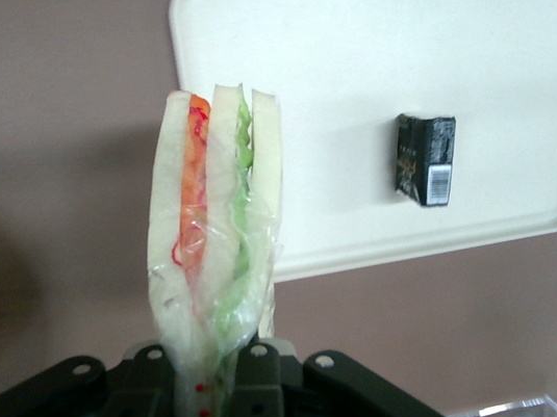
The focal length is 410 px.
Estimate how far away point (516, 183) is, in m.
0.402
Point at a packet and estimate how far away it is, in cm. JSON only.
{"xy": [425, 159], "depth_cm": 32.2}
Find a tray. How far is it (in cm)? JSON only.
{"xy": [353, 47], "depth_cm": 34.7}
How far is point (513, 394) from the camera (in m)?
0.467
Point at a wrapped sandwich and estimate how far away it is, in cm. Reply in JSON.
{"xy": [211, 233], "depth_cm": 12.9}
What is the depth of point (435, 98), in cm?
36.8
